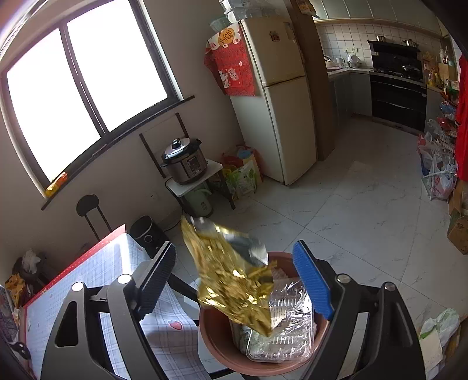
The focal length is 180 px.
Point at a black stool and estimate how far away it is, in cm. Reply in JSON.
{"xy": [90, 202], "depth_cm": 94.9}
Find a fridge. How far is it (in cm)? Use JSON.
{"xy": [275, 119], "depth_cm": 114.1}
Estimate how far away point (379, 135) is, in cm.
166.7
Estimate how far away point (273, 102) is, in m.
1.064
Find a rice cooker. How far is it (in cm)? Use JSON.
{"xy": [184, 161], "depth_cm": 110.2}
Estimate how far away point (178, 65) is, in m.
1.135
